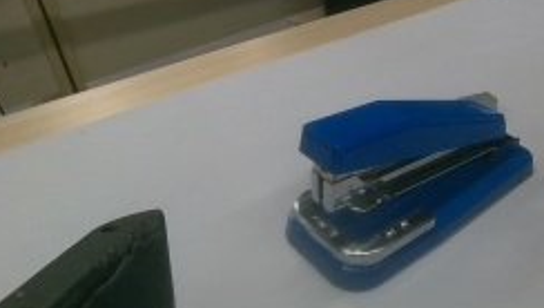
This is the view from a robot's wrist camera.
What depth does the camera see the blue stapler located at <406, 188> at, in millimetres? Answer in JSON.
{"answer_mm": 208}

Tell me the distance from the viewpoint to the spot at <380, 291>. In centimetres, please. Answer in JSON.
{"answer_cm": 19.2}

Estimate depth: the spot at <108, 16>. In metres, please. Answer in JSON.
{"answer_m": 1.422}

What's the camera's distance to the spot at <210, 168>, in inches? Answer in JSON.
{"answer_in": 11.0}

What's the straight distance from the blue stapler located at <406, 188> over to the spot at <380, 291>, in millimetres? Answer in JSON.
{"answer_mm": 47}

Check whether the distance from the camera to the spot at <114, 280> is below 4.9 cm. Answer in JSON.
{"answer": false}

